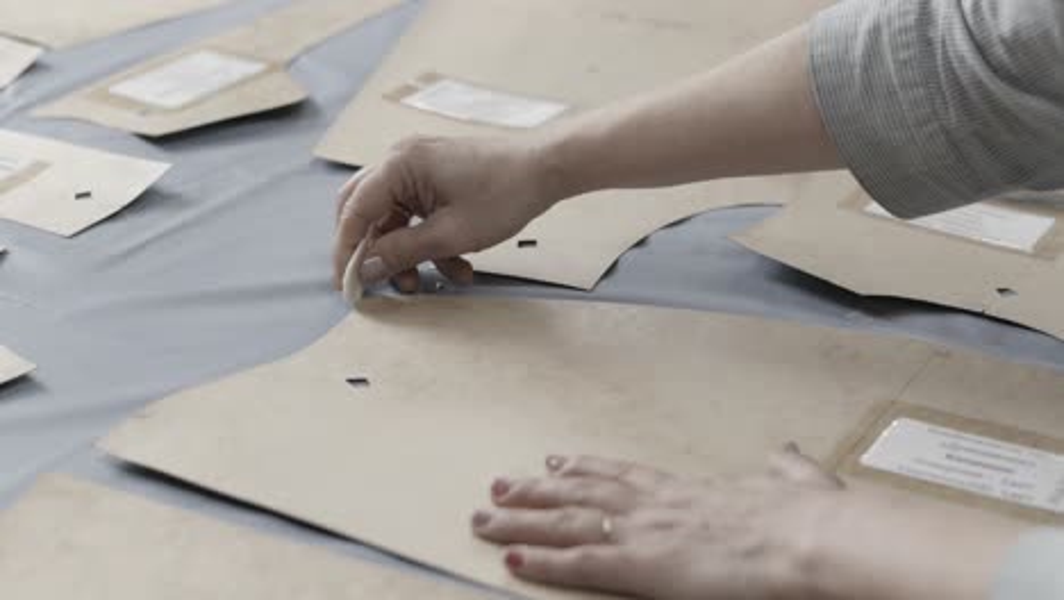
Can u tell how long the small paper tag seen at (985, 226) is
Give it in feet.
=> That's around 0.3 feet.
